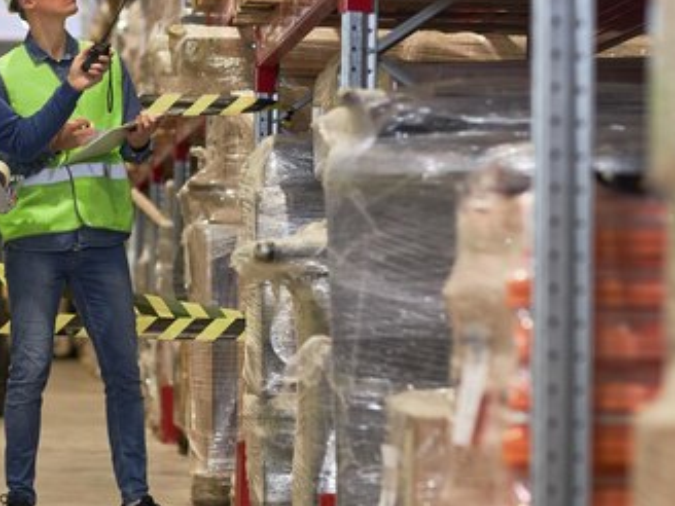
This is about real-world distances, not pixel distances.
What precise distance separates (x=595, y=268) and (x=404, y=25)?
2631mm

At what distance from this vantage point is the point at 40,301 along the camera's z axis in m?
6.74

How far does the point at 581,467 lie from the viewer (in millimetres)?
3317

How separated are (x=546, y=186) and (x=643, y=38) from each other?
4.07 metres

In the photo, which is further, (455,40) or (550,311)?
(455,40)

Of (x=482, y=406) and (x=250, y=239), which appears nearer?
(x=482, y=406)

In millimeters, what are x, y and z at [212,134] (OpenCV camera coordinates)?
(-531, -504, 8517)

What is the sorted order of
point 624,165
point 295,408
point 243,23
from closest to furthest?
point 624,165
point 295,408
point 243,23

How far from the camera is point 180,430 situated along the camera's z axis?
1062 cm

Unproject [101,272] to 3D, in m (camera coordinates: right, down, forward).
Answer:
(-0.81, 0.07, 6.84)

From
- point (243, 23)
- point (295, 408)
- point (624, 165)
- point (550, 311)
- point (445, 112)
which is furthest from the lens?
point (243, 23)

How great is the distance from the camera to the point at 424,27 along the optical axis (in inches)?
292

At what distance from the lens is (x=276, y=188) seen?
6.28 metres

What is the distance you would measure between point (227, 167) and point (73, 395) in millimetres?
7626

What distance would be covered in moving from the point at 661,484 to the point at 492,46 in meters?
4.45

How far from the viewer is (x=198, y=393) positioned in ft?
27.5

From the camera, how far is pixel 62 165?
6.80 m

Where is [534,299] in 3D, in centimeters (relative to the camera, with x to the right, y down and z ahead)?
(33, 8, 334)

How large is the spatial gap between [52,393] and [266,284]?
31.4 feet

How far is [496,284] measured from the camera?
3.62 metres

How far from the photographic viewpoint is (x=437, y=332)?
4732 mm

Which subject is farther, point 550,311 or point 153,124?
point 153,124

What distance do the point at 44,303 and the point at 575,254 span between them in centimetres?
370
